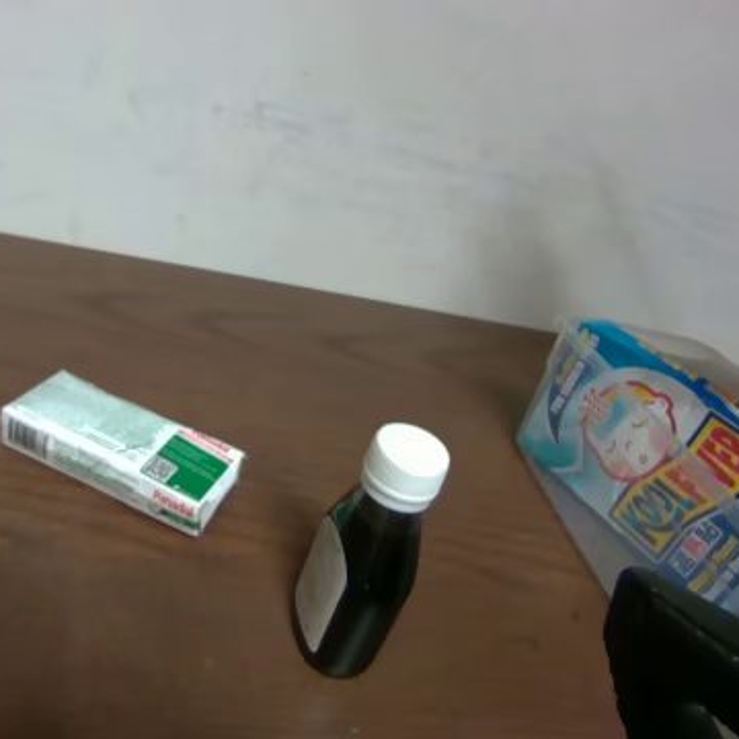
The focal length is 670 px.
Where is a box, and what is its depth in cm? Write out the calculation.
Location: (159, 464)
Edges: (22, 398), (223, 497)
Span in pixels = √((223 − 22)² + (497 − 398)²) = 224 px
True span ≈ 12.1 cm
Depth = focal length × true span ÷ span in pixels = 670 × 12.1 ÷ 224 = 36.2 cm
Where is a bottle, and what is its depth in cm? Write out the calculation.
Location: (360, 567)
Edges: (318, 529), (415, 568)
Span in pixels = √((415 − 318)² + (568 − 529)²) = 105 px
True span ≈ 4.2 cm
Depth = focal length × true span ÷ span in pixels = 670 × 4.2 ÷ 105 = 26.8 cm
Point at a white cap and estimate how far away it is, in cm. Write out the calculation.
Location: (405, 464)
Edges: (385, 506), (424, 429)
Span in pixels = √((424 − 385)² + (506 − 429)²) = 86 px
True span ≈ 3.4 cm
Depth = focal length × true span ÷ span in pixels = 670 × 3.4 ÷ 86 = 26.5 cm
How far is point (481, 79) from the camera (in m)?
0.545
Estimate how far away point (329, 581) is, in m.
0.276
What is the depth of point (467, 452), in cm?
46.7
